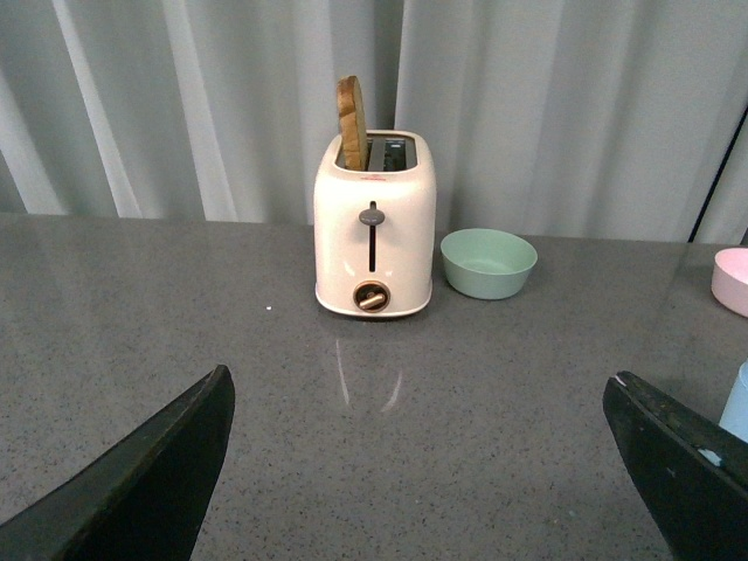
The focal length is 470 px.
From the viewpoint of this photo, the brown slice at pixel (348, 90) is 49 cm away.
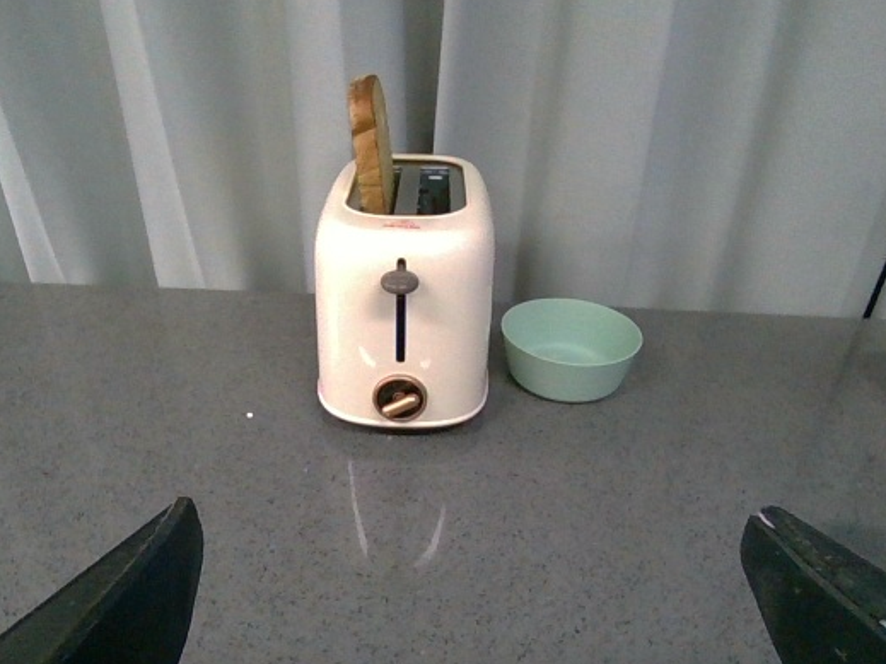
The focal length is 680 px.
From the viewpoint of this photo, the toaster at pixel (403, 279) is 44 cm away.
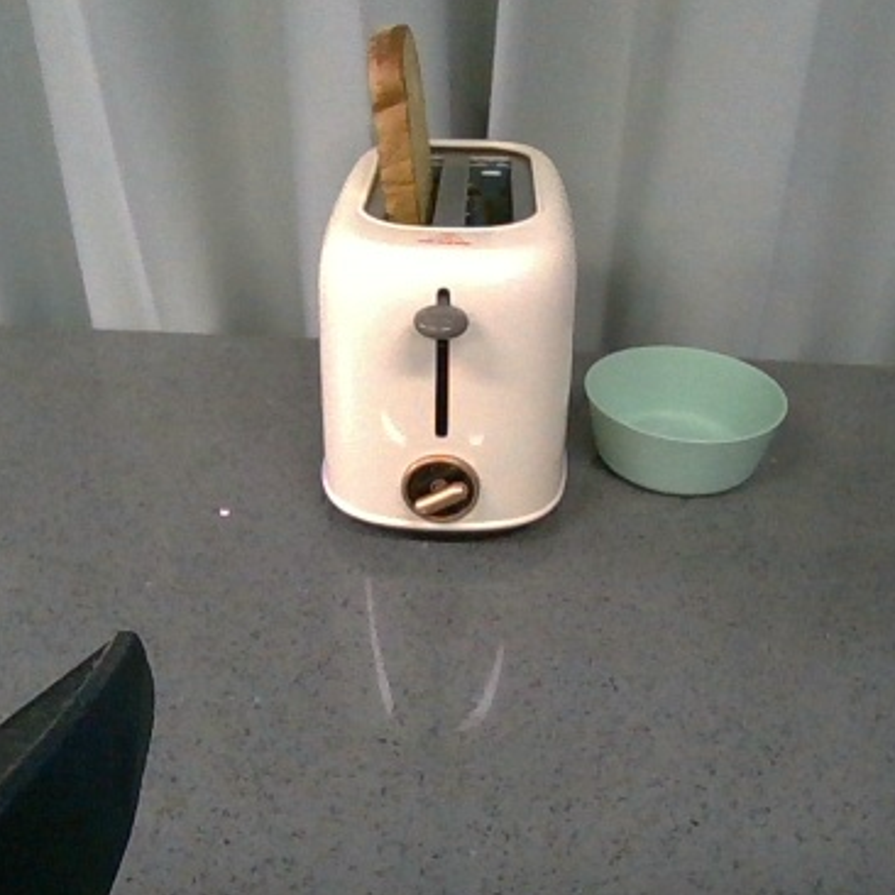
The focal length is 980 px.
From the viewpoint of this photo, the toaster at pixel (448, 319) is 44 cm away.
